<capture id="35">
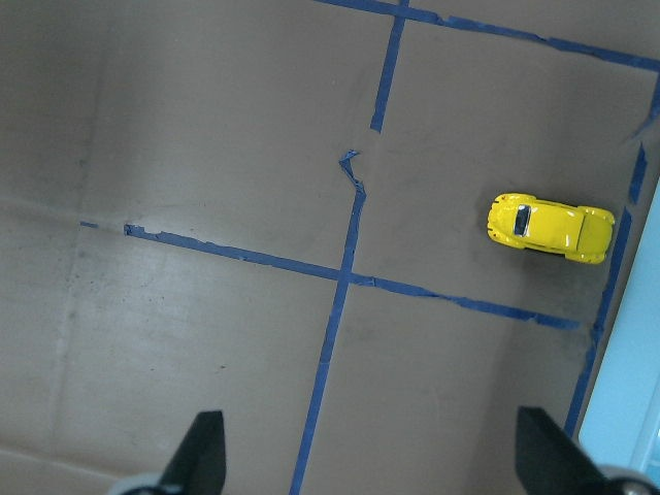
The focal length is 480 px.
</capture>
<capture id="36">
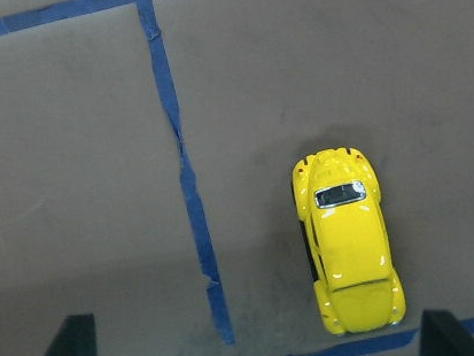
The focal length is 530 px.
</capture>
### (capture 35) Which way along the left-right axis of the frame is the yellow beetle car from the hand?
Right

